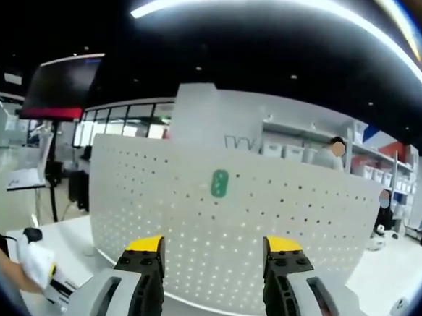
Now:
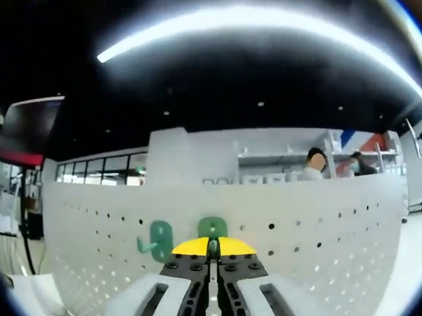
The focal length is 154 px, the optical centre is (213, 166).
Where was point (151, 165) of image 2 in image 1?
[177, 116]
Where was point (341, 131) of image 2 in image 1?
[365, 126]
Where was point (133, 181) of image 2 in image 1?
[156, 129]
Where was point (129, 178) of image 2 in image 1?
[152, 126]
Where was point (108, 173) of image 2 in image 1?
[131, 119]
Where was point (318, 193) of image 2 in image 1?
[315, 172]
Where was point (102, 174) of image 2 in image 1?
[124, 121]
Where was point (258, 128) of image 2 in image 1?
[287, 98]
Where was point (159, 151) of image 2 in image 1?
[187, 104]
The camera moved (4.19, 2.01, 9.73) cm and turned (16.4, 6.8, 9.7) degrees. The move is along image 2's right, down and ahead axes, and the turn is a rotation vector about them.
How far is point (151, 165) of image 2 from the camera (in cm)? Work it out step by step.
In image 1: (177, 116)
Lens distortion: small
Without the rotation = (177, 116) rotated by (-16.4, -6.8, -9.7) degrees = (155, 169)
Disparity in x = 155 - 151 = 4 px, too small to triangulate
Depth by eye ≈ 278.2 cm
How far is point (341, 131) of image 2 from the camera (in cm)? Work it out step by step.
In image 1: (365, 126)
Lens distortion: too large to triangulate
Depth by eye ≈ 250.9 cm
